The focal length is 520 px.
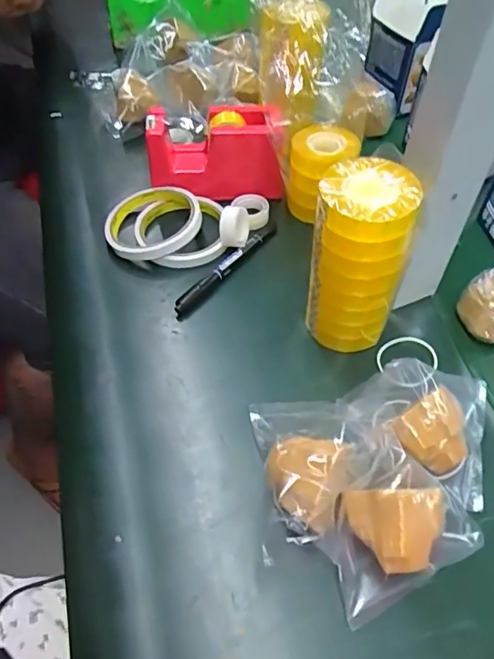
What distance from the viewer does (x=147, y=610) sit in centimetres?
30.3

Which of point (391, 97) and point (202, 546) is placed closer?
point (202, 546)

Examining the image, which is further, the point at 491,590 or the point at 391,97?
the point at 391,97

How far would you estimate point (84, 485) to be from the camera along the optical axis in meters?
0.352

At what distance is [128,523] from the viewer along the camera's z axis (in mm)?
332

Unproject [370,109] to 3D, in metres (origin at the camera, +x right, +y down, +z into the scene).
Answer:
(0.135, -0.240, 0.569)

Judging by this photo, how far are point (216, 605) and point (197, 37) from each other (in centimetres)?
58.6

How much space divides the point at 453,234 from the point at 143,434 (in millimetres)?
265

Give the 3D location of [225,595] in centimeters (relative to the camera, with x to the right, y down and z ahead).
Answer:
(-1.3, 15.7, 30.9)

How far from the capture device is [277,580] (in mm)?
315

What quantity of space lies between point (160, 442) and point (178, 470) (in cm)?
2.5

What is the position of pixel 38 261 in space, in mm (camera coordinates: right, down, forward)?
(-269, -88, 674)

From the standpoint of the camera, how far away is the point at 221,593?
0.310 meters

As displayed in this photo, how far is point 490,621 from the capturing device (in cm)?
30.5

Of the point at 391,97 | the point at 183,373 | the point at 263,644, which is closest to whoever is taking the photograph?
the point at 263,644

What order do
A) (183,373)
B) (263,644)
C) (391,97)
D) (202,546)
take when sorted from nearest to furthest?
(263,644) < (202,546) < (183,373) < (391,97)

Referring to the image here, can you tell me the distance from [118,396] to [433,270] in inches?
10.24

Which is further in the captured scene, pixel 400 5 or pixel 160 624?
pixel 400 5

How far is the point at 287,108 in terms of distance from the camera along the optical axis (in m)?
0.461

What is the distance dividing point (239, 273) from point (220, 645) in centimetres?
28.3

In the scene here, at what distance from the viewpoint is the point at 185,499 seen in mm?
342

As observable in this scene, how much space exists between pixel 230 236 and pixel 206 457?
20.3cm

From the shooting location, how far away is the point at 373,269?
0.342 meters
